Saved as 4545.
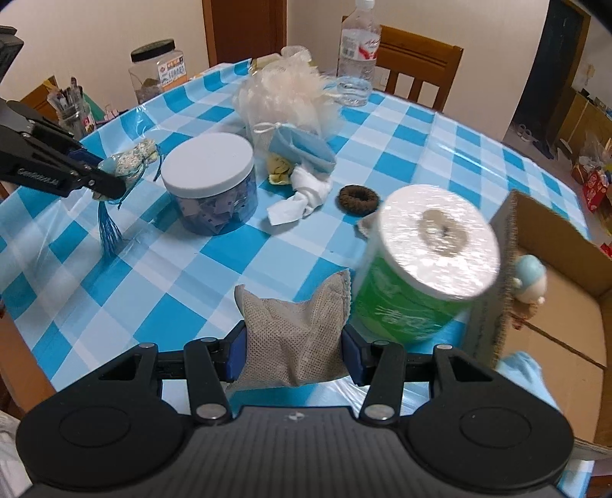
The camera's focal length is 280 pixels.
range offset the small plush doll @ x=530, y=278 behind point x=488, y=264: 4.3 centimeters
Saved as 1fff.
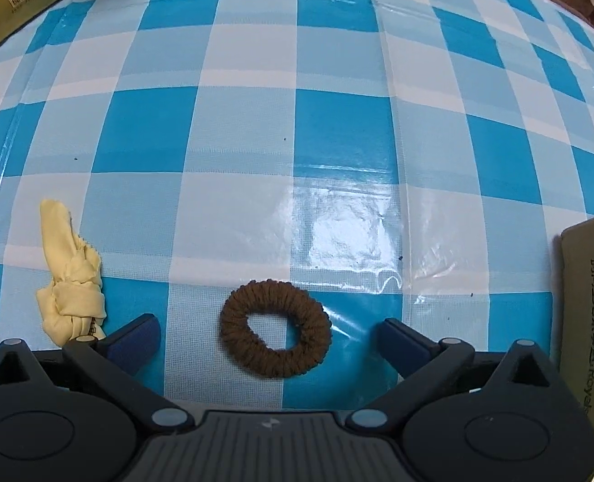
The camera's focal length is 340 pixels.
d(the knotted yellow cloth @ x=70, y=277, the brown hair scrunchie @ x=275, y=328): 10.0 centimeters
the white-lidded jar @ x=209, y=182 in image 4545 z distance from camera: 24.6 centimeters
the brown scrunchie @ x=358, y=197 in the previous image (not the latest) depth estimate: 33.1 centimeters
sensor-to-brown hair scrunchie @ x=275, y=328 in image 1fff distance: 15.1 centimeters
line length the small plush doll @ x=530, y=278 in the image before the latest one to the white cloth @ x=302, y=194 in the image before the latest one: 25.9 centimeters
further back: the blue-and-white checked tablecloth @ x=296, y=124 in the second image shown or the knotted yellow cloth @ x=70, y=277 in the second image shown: The blue-and-white checked tablecloth
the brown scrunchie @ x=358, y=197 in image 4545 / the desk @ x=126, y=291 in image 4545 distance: 28.4 centimeters
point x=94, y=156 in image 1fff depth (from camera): 16.2 centimeters
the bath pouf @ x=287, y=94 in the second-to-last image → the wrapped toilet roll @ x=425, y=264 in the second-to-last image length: 28.5 centimeters
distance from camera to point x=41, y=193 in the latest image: 15.4 centimeters
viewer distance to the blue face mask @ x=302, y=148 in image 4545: 31.1 centimeters
